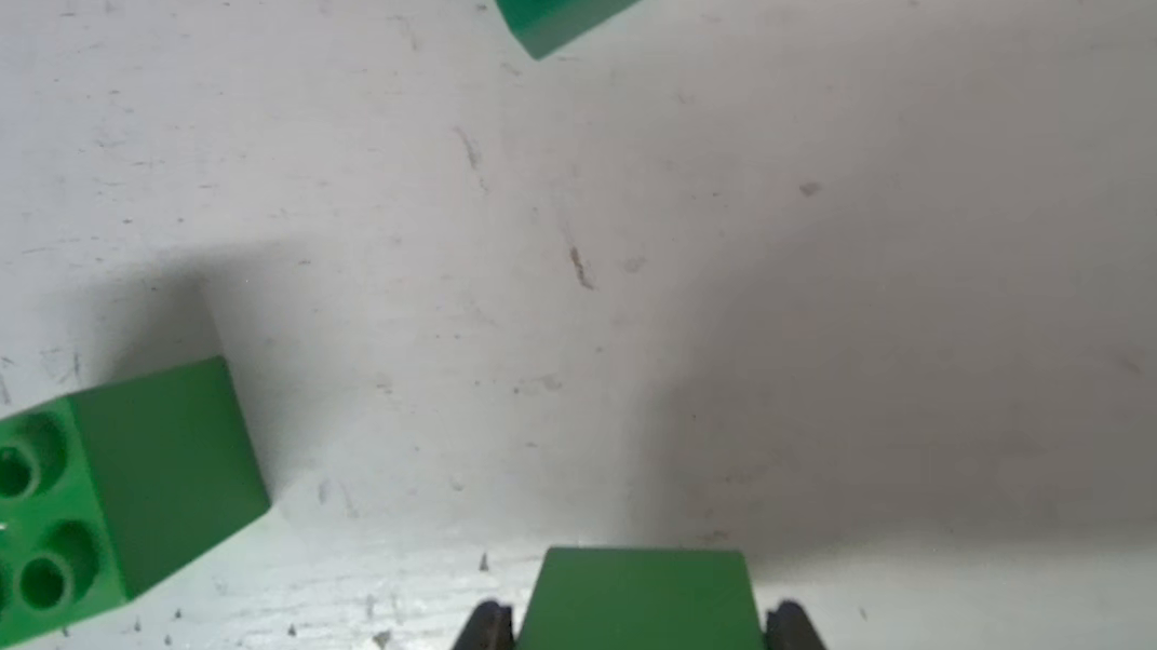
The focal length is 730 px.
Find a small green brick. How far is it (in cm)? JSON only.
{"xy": [56, 510], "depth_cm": 11.2}
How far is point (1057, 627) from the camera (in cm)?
13.9
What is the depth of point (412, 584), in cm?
14.7
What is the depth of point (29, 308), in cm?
15.1
